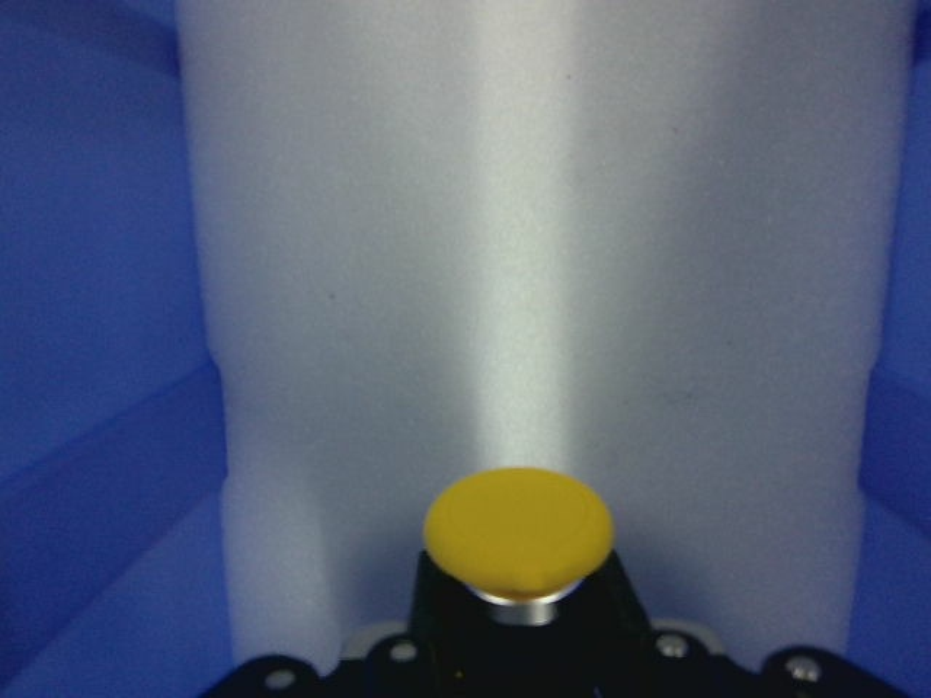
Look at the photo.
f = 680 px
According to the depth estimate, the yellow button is 6 inches from the camera.
